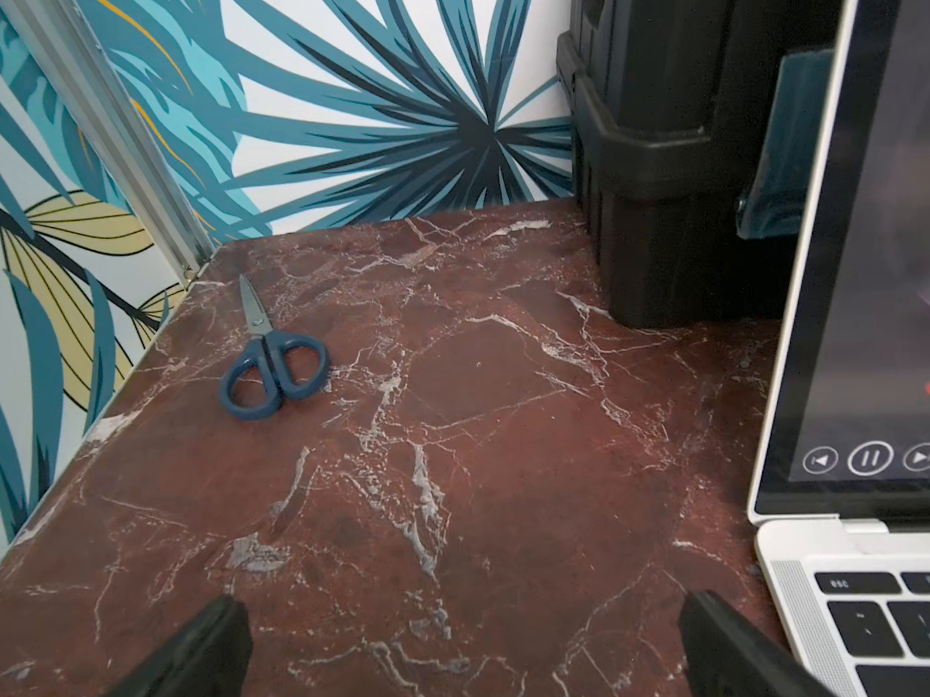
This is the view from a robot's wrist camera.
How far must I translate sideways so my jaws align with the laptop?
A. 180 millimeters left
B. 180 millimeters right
B.
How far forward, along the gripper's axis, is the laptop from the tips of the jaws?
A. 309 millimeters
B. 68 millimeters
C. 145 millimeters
B.
